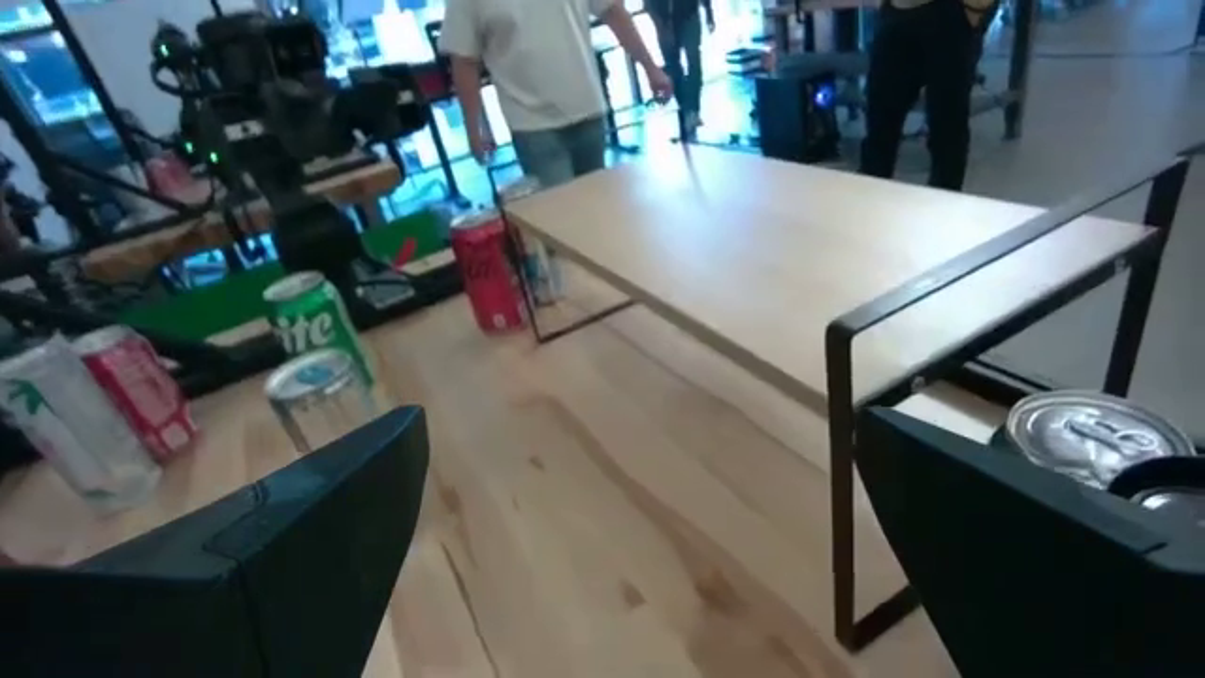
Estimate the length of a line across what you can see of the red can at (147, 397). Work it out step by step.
True size ≈ 12.7 cm
Opposite edges: (101, 330), (184, 449)
Size in the image = √((184 - 101)² + (449 - 330)²) = 145 px
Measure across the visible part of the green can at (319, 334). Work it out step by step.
True size ≈ 5.8 cm
Opposite edges: (287, 350), (348, 322)
Size in the image = √((348 - 287)² + (350 - 322)²) = 67 px
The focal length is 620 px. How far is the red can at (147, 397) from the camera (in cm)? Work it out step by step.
Depth = focal length · true size / size in the image = 620 · 12.7 / 145 = 54.3 cm
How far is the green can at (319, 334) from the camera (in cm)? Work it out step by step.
Depth = focal length · true size / size in the image = 620 · 5.8 / 67 = 53.7 cm
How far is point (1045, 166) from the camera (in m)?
2.602
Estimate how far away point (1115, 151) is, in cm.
257.2
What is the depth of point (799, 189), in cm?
42.6
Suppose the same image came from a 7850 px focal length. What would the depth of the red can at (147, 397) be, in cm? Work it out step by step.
Depth = focal length · true size / size in the image = 7850 · 12.7 / 145 = 687.6 cm
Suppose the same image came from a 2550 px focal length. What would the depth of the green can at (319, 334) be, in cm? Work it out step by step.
Depth = focal length · true size / size in the image = 2550 · 5.8 / 67 = 220.7 cm
